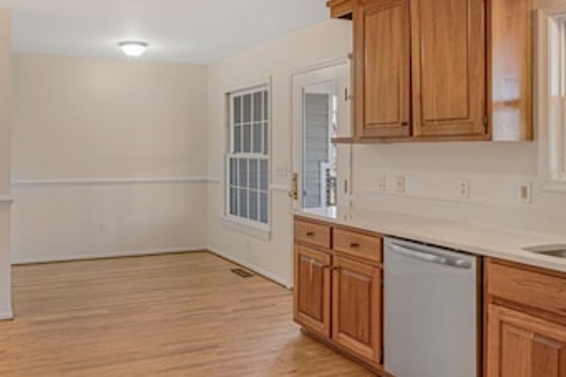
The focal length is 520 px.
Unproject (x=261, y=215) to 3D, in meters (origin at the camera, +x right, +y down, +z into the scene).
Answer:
(-0.26, 0.28, 5.66)

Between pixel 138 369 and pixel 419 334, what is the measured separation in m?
1.63

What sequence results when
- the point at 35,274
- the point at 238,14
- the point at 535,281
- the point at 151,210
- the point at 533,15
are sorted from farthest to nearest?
the point at 151,210 → the point at 35,274 → the point at 238,14 → the point at 533,15 → the point at 535,281

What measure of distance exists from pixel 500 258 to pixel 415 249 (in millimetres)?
463

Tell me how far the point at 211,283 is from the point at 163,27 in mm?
2509

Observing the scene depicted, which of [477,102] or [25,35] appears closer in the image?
[477,102]

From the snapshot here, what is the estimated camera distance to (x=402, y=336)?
9.70ft

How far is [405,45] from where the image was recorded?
3.24m

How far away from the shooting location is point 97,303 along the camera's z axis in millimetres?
4366

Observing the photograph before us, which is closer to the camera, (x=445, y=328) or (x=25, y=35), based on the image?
(x=445, y=328)

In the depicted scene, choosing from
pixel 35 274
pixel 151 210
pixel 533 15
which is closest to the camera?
pixel 533 15

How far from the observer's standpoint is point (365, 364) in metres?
3.32

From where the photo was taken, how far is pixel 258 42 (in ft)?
17.6

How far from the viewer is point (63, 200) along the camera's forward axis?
230 inches

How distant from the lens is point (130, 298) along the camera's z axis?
4549 mm

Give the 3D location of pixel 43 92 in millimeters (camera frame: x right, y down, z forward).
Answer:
(-2789, -1120, 5613)

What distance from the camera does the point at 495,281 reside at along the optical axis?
247 centimetres

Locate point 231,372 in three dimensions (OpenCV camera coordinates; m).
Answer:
(-0.32, 1.10, 3.15)

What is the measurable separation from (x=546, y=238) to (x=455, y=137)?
0.66 m

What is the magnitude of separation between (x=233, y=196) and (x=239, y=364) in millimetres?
3165

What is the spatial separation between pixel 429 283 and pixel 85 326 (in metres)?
2.51

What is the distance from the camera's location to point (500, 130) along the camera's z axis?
112 inches

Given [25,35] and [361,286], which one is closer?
[361,286]
